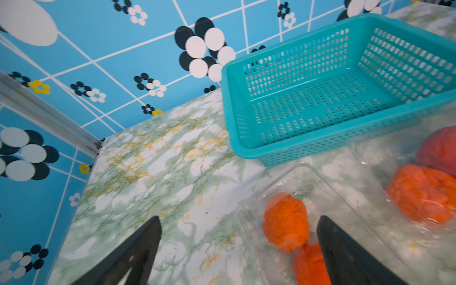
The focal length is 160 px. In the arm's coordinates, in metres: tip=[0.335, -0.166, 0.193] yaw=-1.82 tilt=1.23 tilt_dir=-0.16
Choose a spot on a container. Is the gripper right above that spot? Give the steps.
Container: at (301, 182)
Going straight down, the gripper lands at: (269, 264)
Offset right in the image ~ 0.074 m
Offset up in the image ~ 0.104 m
Image right, in the arm's axes = (cos(yaw), sin(yaw)) = (cos(-1.82), sin(-1.82)) = (-0.247, -0.969)
Image up, in the arm's axes = (-sin(yaw), cos(yaw)) = (0.969, -0.247)
Move = offset right * image right + offset up * image up = 0.074 * (-0.247, -0.969) + 0.104 * (0.969, -0.247) = (0.082, -0.097) m
New position = tip + move = (0.335, -0.166) + (0.082, -0.097) = (0.417, -0.263) m
Length of the move = sqrt(0.082**2 + (-0.097)**2) = 0.127 m
Lined up (within 0.02 m)? 0.127 >= 0.02, so no
